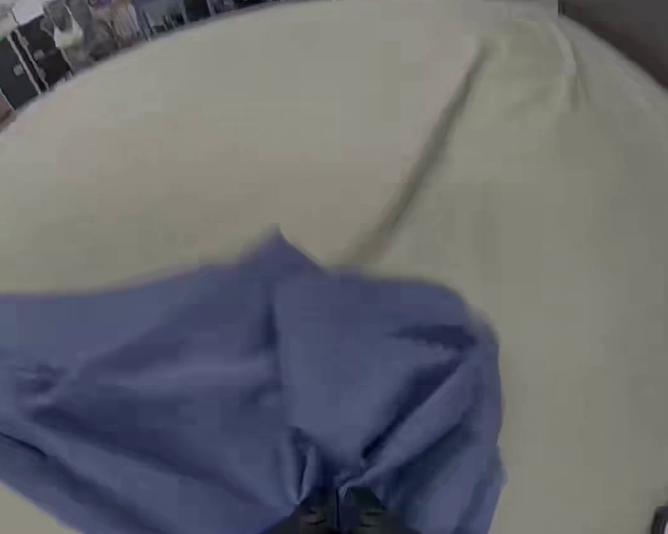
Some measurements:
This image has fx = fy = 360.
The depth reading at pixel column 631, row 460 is 12.0 centimetres.
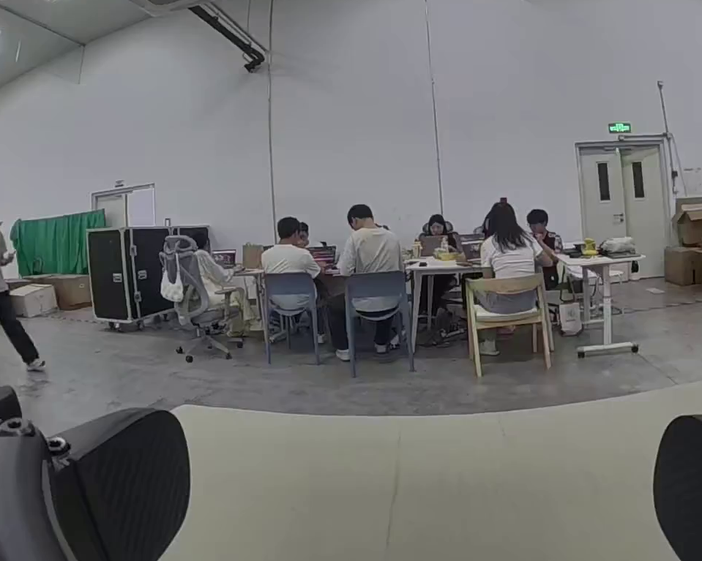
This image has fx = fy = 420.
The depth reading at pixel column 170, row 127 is 668.4 centimetres.
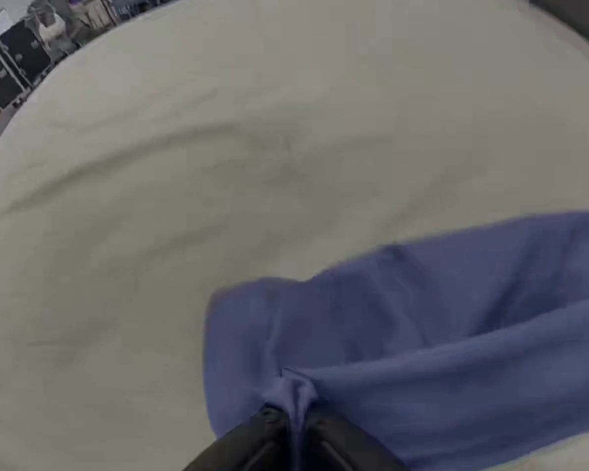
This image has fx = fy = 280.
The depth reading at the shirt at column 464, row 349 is 13.2 centimetres.
